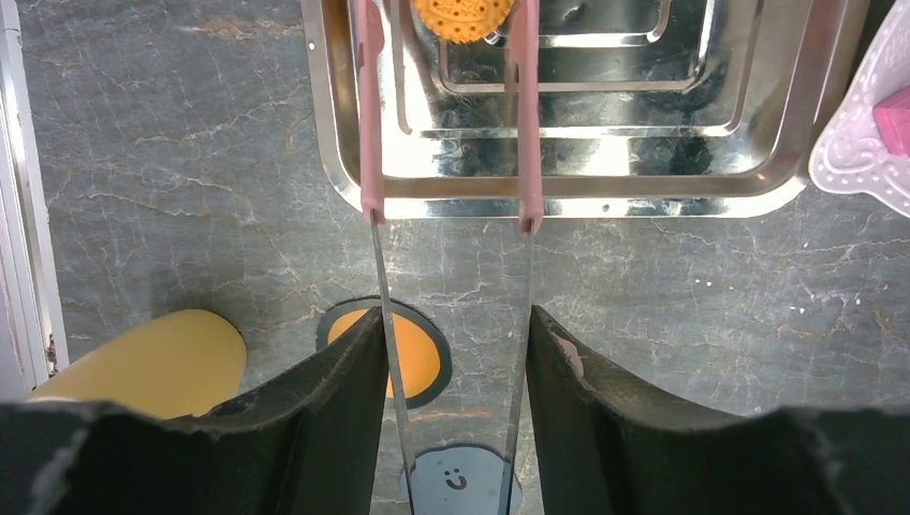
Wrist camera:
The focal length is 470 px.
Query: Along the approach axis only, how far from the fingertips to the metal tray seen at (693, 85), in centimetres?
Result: Around 13.4 centimetres
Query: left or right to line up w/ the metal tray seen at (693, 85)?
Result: Right
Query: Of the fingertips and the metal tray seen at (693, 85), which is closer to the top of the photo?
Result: The metal tray seen at (693, 85)
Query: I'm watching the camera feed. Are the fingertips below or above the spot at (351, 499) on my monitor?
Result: Above
